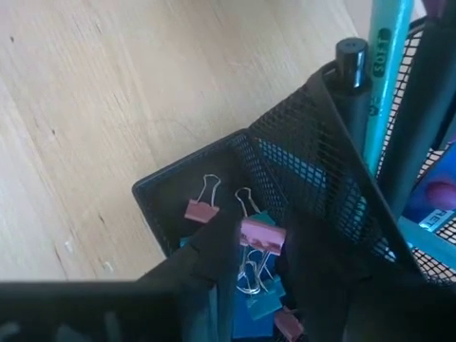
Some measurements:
Could you estimate how far the pink clip located at column 289, row 326 is from the fingertips of the gripper? Use cm.
Answer:
6.6 cm
How far should you strafe to line up with the small binder clip located at column 200, row 212? Use cm.
Answer:
left: 2.9 cm
Work out how far the small binder clip located at column 200, row 212 is from the camera's viewpoint. Use cm.
Answer:
14.6 cm
